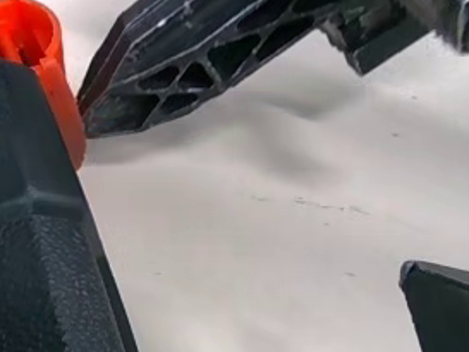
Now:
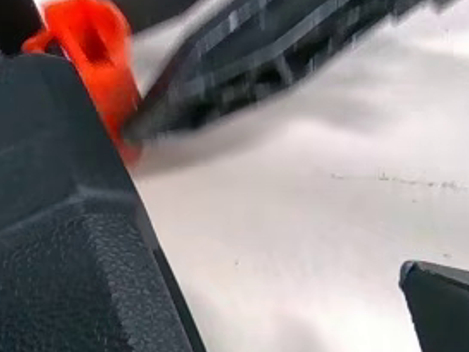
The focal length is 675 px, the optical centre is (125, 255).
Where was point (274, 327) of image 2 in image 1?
[193, 337]
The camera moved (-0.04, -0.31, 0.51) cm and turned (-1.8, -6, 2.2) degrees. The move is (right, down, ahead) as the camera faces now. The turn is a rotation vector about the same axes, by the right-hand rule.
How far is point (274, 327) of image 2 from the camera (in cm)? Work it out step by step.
In image 1: (193, 337)
Lens distortion: small
With the camera's turn undone = (193, 337) rotated by (1.8, 6, -2.2) degrees = (268, 313)
Shift in y = 313 - 327 = -14 px
Pixels from centre = 313 - 255 = 58 px
Depth = (focal length · move down - pixels from centre · move ahead) / shift = (675 · (-0.31) - 58 · 0.51) / (-14) = (-209.25 - 29.58) / (-14) = -238.83 / (-14) = 17.1 cm
